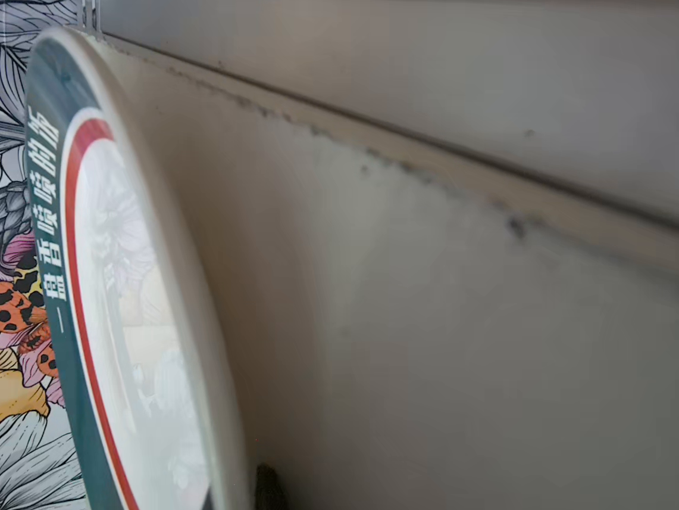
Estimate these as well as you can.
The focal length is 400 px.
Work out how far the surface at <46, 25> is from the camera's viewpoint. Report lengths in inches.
9.9 in
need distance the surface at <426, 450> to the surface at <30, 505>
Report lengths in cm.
57.3 cm
